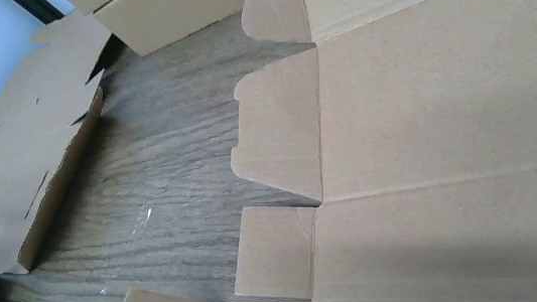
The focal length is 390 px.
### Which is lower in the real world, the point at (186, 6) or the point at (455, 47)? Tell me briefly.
The point at (455, 47) is lower.

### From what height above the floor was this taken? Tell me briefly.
The camera is at 6.4 inches.

